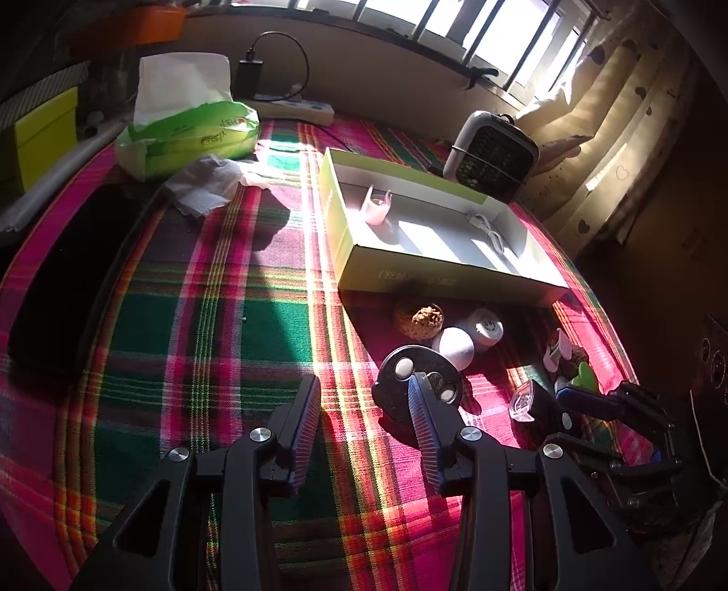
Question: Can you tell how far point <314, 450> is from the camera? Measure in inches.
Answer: 4.4in

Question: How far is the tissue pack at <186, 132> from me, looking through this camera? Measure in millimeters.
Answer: 179mm

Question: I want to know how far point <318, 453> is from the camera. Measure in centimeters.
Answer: 11.3cm

